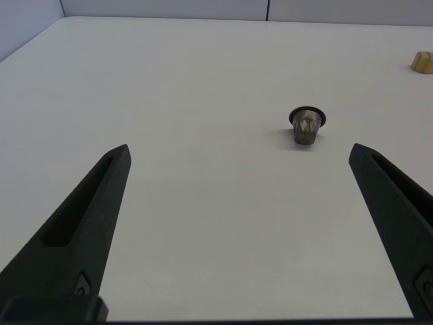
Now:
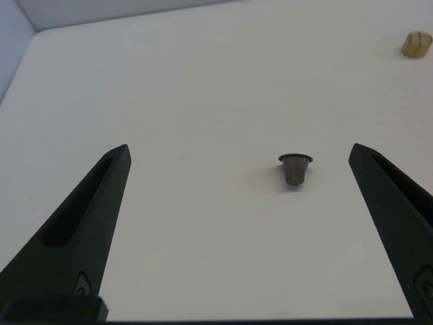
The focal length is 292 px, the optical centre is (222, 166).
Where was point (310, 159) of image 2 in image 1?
[323, 117]
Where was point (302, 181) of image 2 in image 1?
[312, 142]
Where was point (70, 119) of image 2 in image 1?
[77, 73]
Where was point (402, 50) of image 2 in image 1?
[411, 67]
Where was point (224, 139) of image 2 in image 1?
[232, 104]
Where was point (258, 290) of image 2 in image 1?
[255, 230]
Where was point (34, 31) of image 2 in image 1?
[62, 15]
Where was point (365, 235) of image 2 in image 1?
hidden
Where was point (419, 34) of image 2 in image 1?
[428, 53]
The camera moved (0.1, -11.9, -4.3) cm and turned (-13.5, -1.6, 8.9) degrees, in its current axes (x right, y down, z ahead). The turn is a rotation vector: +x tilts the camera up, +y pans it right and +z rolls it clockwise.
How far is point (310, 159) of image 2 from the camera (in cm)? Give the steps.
In image 1: (323, 117)
Lens distortion: small
Corrected for the turn = (323, 117) rotated by (13.5, 1.6, -8.9) degrees = (325, 24)
Parallax in y = 24 − 159 = -135 px
Pixels from centre = 24 − 166 = -142 px
Depth = (focal length × move down − pixels from centre × move ahead) / parallax = (292 × (-11.9) − (-142) × (-4.3)) / (-135) = (-3474.8 − 610.6) / (-135) = -4085.4 / (-135) = 30.3 cm
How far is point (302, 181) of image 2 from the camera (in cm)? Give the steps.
In image 1: (312, 142)
Lens distortion: small
Corrected for the turn = (312, 142) rotated by (13.5, 1.6, -8.9) degrees = (316, 54)
Parallax in y = 54 − 181 = -127 px
Pixels from centre = 54 − 166 = -112 px
Depth = (focal length × move down − pixels from centre × move ahead) / parallax = (292 × (-11.9) − (-112) × (-4.3)) / (-127) = (-3474.8 − 481.6) / (-127) = -3956.4 / (-127) = 31.2 cm
